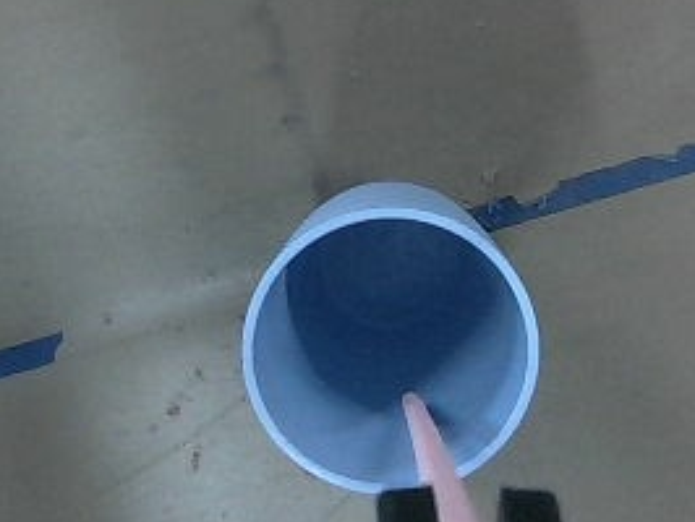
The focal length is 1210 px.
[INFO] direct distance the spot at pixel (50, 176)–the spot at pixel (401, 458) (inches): 7
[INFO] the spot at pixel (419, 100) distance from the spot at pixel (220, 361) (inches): 5
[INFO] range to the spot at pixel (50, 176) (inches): 17
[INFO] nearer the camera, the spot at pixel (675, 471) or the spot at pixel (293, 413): spot at pixel (293, 413)
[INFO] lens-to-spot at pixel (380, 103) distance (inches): 16
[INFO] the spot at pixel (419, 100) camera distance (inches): 16
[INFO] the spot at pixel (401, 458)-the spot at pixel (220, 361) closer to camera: spot at pixel (401, 458)
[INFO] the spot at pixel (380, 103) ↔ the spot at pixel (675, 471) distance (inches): 7
